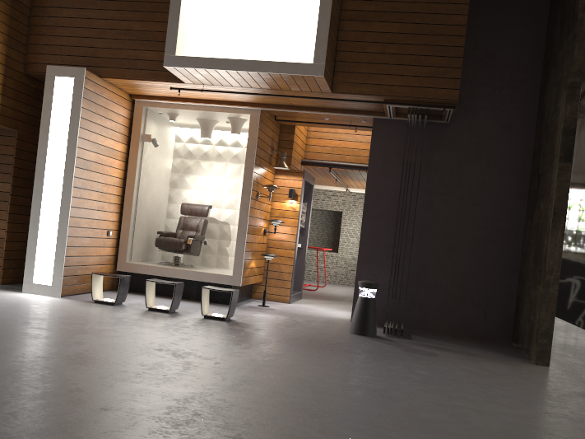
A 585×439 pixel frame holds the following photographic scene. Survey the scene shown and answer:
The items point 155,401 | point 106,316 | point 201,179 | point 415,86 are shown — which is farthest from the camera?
point 201,179

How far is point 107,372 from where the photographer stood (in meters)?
5.25

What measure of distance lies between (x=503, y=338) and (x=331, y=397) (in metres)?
5.79

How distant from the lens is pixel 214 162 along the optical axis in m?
12.8

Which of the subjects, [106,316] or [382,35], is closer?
[106,316]

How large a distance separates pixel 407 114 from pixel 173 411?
7.08 m

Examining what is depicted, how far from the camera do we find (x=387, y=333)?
955 centimetres

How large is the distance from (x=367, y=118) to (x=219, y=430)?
305 inches

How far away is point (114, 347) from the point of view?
6.33 m

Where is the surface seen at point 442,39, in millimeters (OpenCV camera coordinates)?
(1879, -2269, 9393)

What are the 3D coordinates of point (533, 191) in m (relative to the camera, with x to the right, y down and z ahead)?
(3.24, -0.37, 10.06)

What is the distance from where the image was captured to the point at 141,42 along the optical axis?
1002cm

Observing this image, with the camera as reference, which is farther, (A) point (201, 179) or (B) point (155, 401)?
(A) point (201, 179)

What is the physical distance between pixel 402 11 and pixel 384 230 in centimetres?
309

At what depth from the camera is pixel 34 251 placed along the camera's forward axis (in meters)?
9.62

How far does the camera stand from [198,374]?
560 centimetres

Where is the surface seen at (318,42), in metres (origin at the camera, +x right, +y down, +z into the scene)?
(0.30, -2.08, 8.69)

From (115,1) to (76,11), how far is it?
1.95 ft

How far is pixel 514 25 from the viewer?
1064cm

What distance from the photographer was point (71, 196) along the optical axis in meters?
9.57

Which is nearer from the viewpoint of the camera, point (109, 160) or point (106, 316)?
point (106, 316)

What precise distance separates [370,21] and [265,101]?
1982 mm

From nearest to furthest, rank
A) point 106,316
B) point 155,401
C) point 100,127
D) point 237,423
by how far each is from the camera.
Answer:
point 237,423, point 155,401, point 106,316, point 100,127
